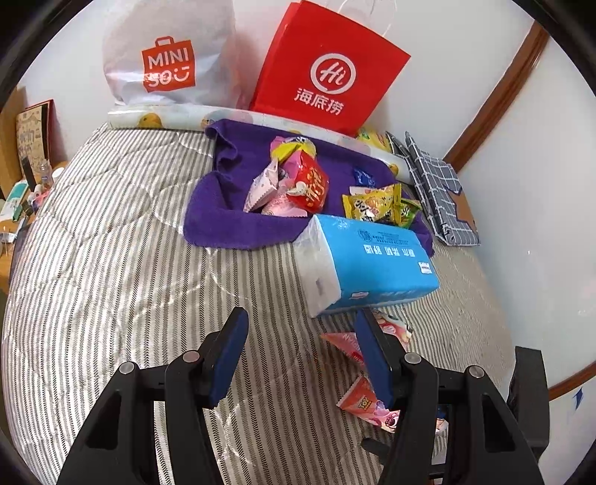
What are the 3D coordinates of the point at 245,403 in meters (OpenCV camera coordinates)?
(-0.044, 0.115, 0.147)

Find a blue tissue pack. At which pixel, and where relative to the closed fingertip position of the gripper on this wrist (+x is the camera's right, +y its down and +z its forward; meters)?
(369, 261), offset (0.061, -0.028, 0.072)

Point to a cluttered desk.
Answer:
(22,202)

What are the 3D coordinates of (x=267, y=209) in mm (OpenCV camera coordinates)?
(-37, -47, 237)

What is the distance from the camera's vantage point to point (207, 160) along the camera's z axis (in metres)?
0.29

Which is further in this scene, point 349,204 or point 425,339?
point 349,204

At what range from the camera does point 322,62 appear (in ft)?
0.97

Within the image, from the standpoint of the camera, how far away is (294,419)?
152mm

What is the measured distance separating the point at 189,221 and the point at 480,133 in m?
0.89

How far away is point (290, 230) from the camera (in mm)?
232

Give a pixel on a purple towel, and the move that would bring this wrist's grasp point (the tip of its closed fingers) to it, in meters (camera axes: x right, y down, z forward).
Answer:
(220,209), offset (-0.075, -0.076, 0.066)

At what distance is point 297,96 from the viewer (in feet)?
1.16

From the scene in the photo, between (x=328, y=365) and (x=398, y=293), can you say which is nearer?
(x=328, y=365)

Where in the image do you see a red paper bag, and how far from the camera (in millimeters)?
(328,71), 313 millimeters

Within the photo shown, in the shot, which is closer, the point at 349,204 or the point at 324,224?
the point at 324,224

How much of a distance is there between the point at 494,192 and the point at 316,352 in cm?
75.6

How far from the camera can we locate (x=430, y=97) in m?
0.47

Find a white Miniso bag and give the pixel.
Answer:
(168,56)

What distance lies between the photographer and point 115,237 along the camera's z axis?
173mm

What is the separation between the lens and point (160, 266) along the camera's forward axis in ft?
0.59

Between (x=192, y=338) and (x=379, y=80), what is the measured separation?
0.49 m

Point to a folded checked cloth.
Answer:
[440, 194]

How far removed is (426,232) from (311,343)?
271 millimetres
